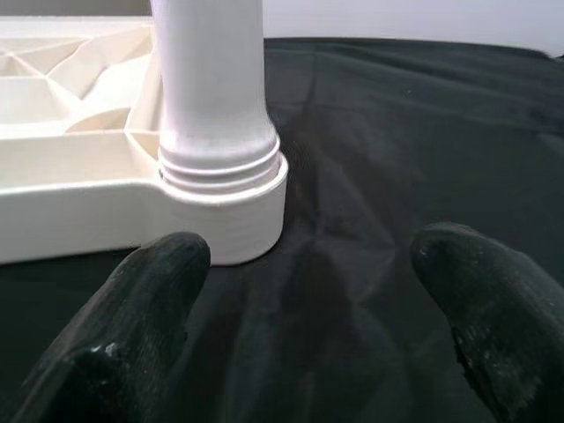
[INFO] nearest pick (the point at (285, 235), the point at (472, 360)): The point at (472, 360).
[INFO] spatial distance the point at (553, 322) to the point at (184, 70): 12.2 cm.
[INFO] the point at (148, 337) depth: 6.5 cm.
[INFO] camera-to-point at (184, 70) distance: 12.3 cm.
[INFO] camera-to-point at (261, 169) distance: 14.7 cm.
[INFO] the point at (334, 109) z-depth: 32.4 cm.
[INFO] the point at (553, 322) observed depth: 6.0 cm.
